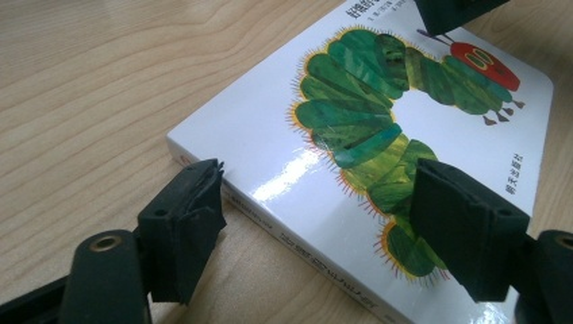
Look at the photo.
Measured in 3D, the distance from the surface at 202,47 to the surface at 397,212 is 126 millimeters.
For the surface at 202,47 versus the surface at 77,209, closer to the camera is the surface at 77,209.
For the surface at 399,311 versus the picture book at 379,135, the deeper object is the picture book at 379,135.
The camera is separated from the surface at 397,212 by 95 millimeters.
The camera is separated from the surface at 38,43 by 135 millimeters.
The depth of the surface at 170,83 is 139 millimeters.
